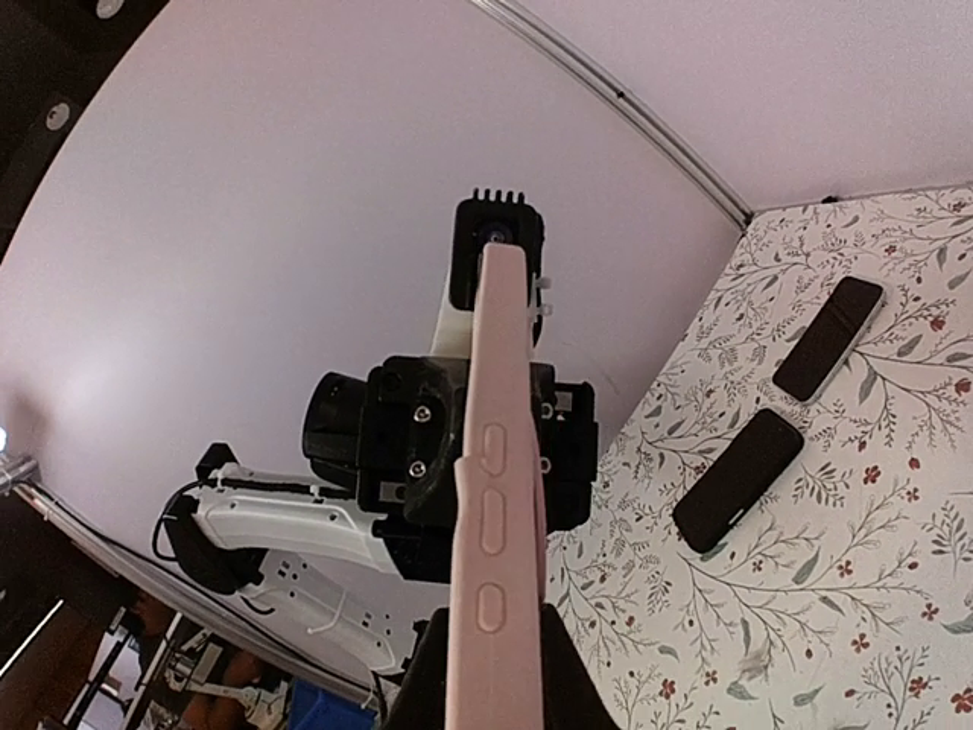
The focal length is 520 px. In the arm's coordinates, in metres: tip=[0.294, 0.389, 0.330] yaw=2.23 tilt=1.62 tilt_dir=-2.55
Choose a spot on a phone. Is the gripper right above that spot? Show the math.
Phone: at (768, 441)
Going straight down, the gripper lands: below the picture
Gap right in the picture ~ 0.053 m
Gap up in the picture ~ 0.317 m
Picture right, in the arm's axes = (cos(yaw), sin(yaw)) = (cos(2.23), sin(2.23)) = (-0.612, 0.790)
Picture up, in the arm's axes = (-sin(yaw), cos(yaw)) = (-0.790, -0.612)
Move = gap right * picture right + gap up * picture up = 0.053 * (-0.612, 0.790) + 0.317 * (-0.790, -0.612) = (-0.283, -0.152) m
Target = tip + move = (0.294, 0.389) + (-0.283, -0.152) = (0.011, 0.237) m
Length of the move = sqrt((-0.283)**2 + (-0.152)**2) = 0.321 m
Lined up (within 0.02 m)? 0.321 >= 0.02, so no
